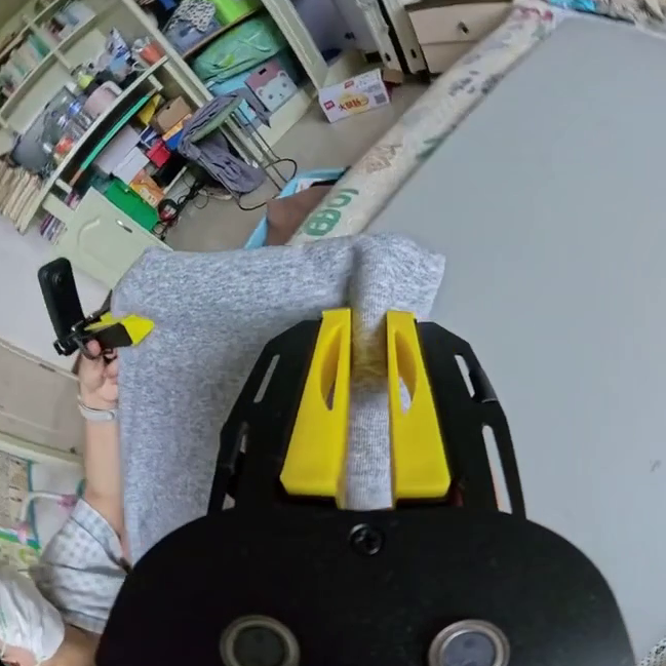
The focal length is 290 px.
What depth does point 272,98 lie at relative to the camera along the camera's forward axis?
1.69 metres

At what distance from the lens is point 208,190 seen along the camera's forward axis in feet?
6.29

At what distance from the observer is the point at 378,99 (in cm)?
136.4

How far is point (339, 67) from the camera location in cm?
170.2

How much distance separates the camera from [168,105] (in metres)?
1.33

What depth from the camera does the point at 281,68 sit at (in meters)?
1.60

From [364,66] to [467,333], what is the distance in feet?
9.17

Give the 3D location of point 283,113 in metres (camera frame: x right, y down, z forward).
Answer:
(-0.410, -1.579, 1.736)

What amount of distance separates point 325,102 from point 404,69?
54.9 cm

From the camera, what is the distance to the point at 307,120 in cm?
174.1

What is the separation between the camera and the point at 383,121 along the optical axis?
132.9cm

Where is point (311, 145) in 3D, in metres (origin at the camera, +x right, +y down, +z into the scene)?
(-0.163, -1.146, 1.557)

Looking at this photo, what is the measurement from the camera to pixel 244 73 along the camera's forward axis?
147.8 centimetres

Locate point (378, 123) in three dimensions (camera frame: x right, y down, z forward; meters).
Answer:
(0.219, -1.162, 1.338)
